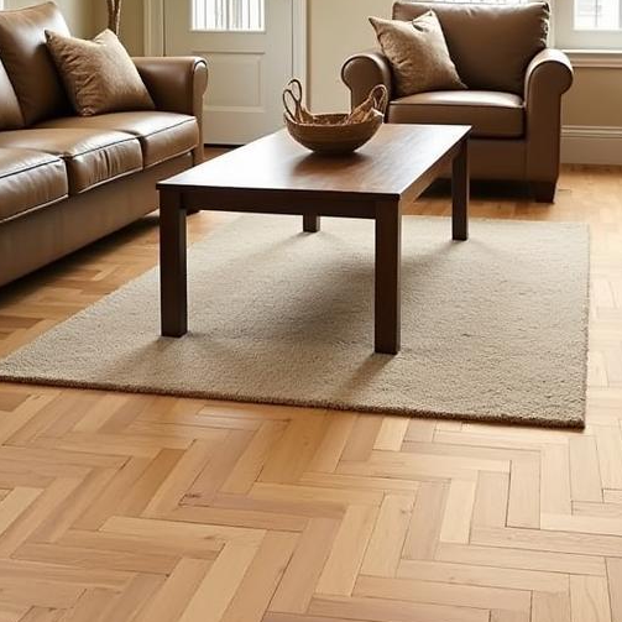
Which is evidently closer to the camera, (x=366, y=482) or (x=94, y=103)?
(x=366, y=482)

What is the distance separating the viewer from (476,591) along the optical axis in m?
2.09

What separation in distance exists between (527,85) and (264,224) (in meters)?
1.41

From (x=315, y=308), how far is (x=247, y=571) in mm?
1671

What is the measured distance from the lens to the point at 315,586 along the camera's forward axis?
2.11 meters

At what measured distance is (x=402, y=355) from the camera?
3.33 m

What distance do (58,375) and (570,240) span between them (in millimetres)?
2251

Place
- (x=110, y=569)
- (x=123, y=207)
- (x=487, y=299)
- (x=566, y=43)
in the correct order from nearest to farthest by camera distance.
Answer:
(x=110, y=569), (x=487, y=299), (x=123, y=207), (x=566, y=43)

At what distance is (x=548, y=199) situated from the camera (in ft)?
18.4

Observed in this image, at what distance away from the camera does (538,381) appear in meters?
3.11

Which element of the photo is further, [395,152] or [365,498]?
[395,152]

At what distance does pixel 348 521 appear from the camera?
2.37 metres

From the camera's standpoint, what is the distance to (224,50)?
7.13 metres

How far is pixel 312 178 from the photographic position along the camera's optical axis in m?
3.55

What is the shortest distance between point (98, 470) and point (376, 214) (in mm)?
1066

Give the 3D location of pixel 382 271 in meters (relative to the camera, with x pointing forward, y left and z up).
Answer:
(3.31, -0.19, 0.10)

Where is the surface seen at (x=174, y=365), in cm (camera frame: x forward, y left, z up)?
(329, 35, -14)

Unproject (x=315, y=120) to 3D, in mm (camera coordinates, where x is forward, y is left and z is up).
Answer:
(4121, -15, 630)

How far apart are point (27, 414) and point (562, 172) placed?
424 cm

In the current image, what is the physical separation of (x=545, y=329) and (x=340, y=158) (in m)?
0.88

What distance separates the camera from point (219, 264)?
4.36m

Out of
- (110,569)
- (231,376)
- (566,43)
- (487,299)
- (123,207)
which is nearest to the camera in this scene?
(110,569)

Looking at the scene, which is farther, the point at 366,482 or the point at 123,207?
the point at 123,207
